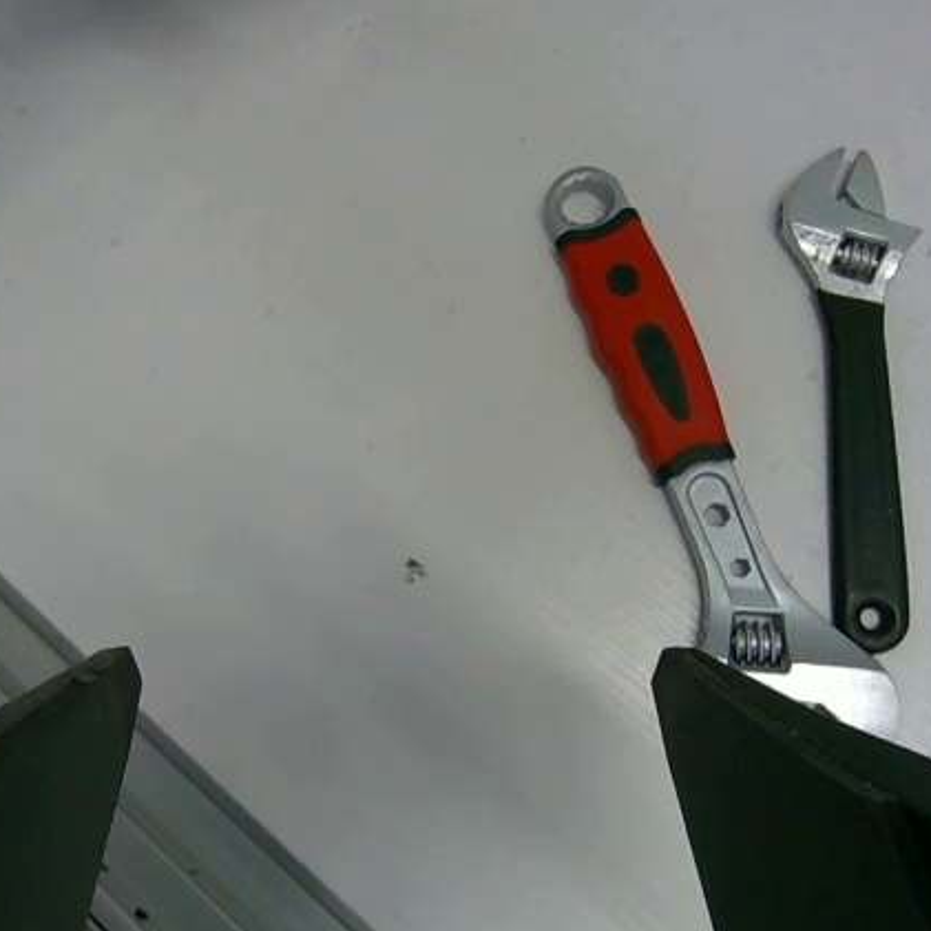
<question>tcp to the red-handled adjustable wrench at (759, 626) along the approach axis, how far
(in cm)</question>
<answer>9.7cm</answer>
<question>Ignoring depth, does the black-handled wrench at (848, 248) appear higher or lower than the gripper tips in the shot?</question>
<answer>higher</answer>
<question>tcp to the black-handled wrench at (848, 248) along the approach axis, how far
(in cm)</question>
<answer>21.4cm</answer>
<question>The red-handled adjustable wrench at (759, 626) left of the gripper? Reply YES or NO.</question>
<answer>NO</answer>
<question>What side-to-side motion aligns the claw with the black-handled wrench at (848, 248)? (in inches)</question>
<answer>6.7in to the right</answer>
